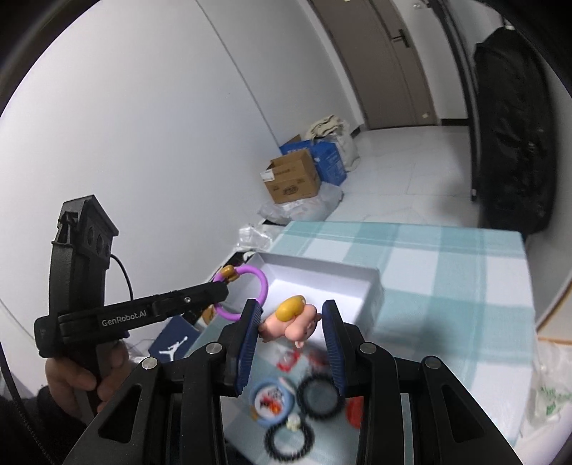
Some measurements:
> Depth reading at the surface at (233, 98)? Report lengths in meters.
1.010 m.
> From the camera, how far is the surface at (236, 160)? Report lengths in meters.
1.112 m.
> Depth estimate for the surface at (395, 130), please. Report lengths in meters.
1.883 m.
> Between the surface at (463, 231) and the surface at (349, 166), which is nearer the lens?
The surface at (463, 231).
> Find the distance between the surface at (368, 365) and the camera. Report lengths in meters.
0.070 m.
> Is the surface at (151, 116) nearer than 1.6 m to the camera or not? (yes/no)
Yes.
